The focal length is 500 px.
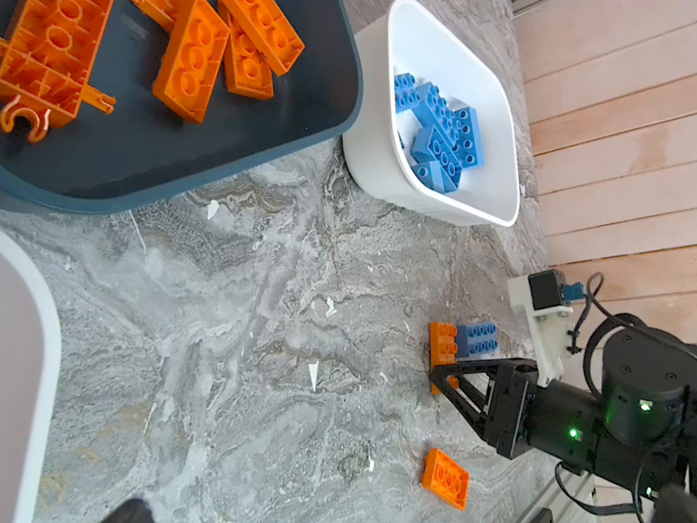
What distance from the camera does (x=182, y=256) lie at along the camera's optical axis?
12.15 inches

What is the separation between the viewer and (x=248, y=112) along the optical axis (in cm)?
35.0

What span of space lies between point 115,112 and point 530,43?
0.789m

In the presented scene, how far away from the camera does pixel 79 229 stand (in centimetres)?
26.8

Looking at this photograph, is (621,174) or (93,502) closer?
(93,502)

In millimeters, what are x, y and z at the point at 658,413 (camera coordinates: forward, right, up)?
(311, 201, -92)

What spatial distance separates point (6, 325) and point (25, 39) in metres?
0.123

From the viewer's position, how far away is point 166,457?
0.289 metres

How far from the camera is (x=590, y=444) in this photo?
0.380 m

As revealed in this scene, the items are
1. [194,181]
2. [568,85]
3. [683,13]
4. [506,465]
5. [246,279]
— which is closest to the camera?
[194,181]

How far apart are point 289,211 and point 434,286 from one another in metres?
0.200

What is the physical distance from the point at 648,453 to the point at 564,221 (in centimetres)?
55.9

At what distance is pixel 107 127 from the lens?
0.278 m

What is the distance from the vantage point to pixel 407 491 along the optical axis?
0.442m

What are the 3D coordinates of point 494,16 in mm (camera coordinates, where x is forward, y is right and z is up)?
(743, 229, 356)

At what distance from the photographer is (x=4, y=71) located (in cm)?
23.2

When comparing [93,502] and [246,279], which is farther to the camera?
[246,279]

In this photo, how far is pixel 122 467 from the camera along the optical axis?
272 mm

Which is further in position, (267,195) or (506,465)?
(506,465)

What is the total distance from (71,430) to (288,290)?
15.0cm

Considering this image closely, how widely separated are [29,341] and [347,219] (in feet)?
0.862

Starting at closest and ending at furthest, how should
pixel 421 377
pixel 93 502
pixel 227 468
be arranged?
1. pixel 93 502
2. pixel 227 468
3. pixel 421 377

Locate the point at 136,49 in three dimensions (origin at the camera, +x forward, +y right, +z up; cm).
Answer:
(29.5, -11.9, 11.4)
